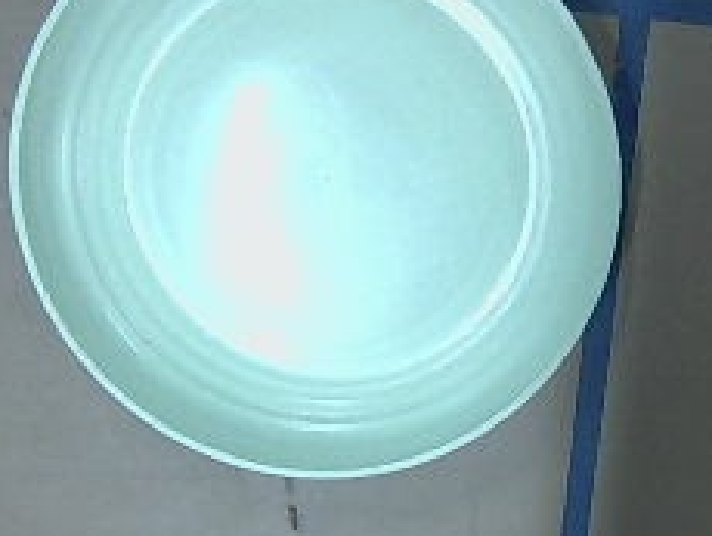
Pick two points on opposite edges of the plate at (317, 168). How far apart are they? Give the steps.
Real size ≈ 19.5 cm
Opposite edges: (10, 173), (620, 173)
Size in pixels = 620 − 10 = 610 px
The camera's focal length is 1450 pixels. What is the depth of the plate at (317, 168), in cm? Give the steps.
Distance from the camera = focal length × real size / size in pixels = 1450 × 19.5 / 610 = 46.4 cm
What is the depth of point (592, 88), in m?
0.456
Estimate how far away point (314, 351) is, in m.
0.492
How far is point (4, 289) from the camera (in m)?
0.494
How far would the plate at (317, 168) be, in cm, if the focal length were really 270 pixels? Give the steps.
Distance from the camera = focal length × real size / size in pixels = 270 × 19.5 / 610 = 8.6 cm
